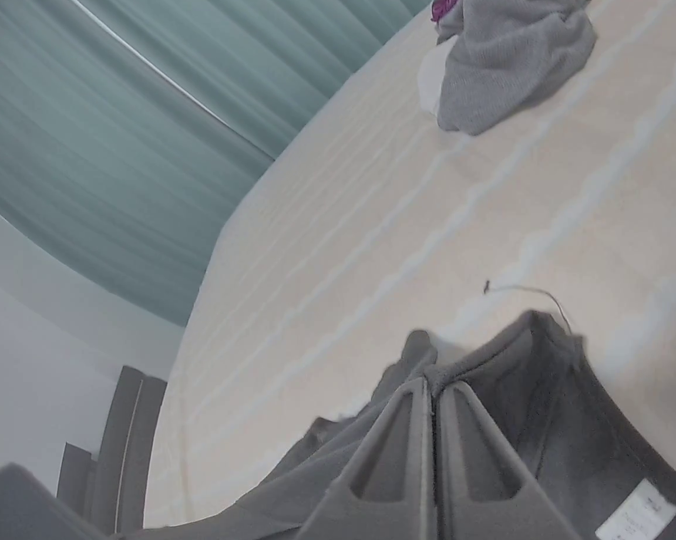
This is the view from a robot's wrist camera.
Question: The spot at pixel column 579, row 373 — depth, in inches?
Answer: 4.3 inches

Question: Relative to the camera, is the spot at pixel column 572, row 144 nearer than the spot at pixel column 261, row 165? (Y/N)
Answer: Y

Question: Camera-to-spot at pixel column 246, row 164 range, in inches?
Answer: 62.2 inches

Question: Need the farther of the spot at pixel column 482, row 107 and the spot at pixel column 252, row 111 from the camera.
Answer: the spot at pixel column 252, row 111

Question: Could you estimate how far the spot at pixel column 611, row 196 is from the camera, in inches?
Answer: 4.8 inches

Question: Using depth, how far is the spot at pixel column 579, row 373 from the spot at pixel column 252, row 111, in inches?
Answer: 63.2 inches

